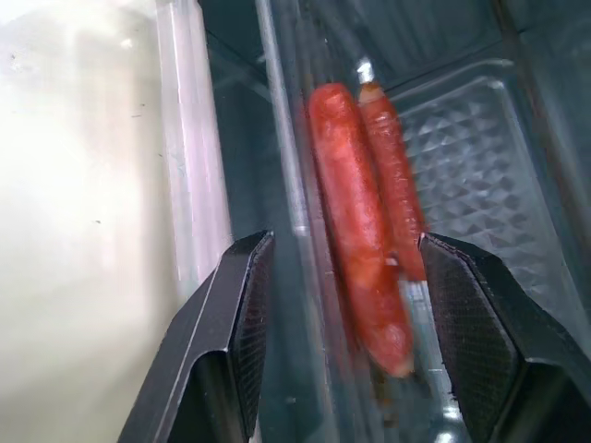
Question: Quick one: depth of the spot at pixel <522, 305>? No need to be exact.
Answer: The spot at pixel <522, 305> sits about 0.06 meters away.

Question: which one is more distant the spot at pixel <105, 80> or the spot at pixel <549, 272>
Answer: The spot at pixel <549, 272> sits farther back.

Question: Does the spot at pixel <188, 350> fall at a range of less than 0.03 meters from the camera? True or false?
Answer: False.

Question: Would you say the spot at pixel <506, 277> sits under 0.11 meters away from the camera? True or false?
Answer: True.

Question: How far from the camera would you say the spot at pixel <464, 195> is? No need to be exact.
Answer: Estimated at 0.24 meters.

Question: Let me check the distance from the spot at pixel <506, 277> to the spot at pixel <69, 250>. No need to be exact.
Answer: That's roughly 0.14 meters.

